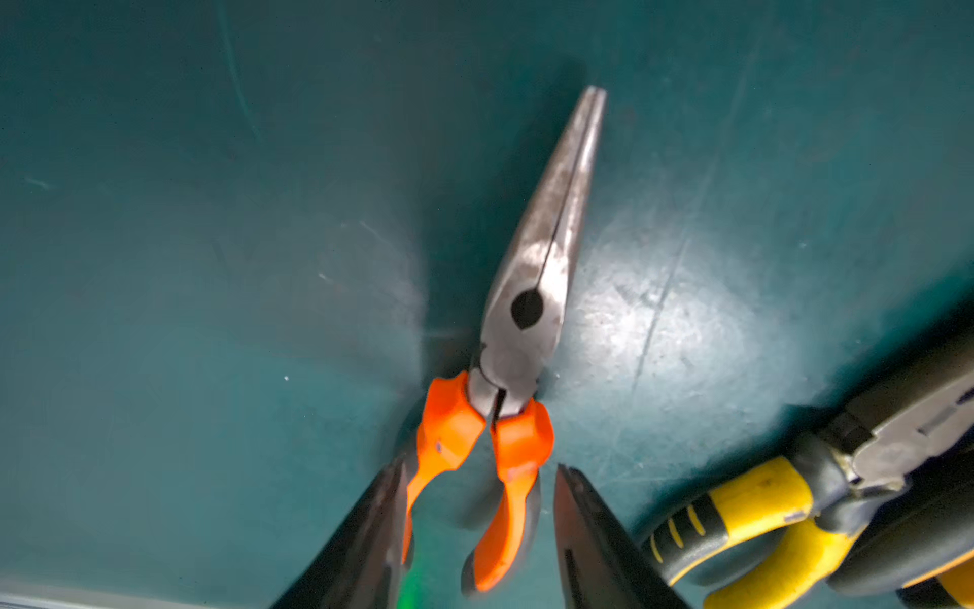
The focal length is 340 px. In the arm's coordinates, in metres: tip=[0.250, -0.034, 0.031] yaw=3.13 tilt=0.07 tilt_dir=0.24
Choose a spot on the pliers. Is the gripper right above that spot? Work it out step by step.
Pliers: at (816, 491)
Spot straight below the gripper: (486, 415)
Error right in the image ≈ 0.101 m
Error up in the image ≈ -0.009 m
Image right, in the arm's axes = (cos(yaw), sin(yaw)) = (cos(3.13), sin(3.13)) = (-1.000, 0.012)
Image up, in the arm's axes = (-sin(yaw), cos(yaw)) = (-0.012, -1.000)
Move = error right · image right + error up · image up = 0.101 · (-1.000, 0.012) + (-0.009) · (-0.012, -1.000) = (-0.101, 0.010) m
Goal = tip + move = (0.250, -0.034) + (-0.101, 0.010) = (0.149, -0.024) m
Length of the move = √((-0.101)² + 0.010²) = 0.101 m
Lined up (within 0.02 m)? 0.101 ≥ 0.02, so no
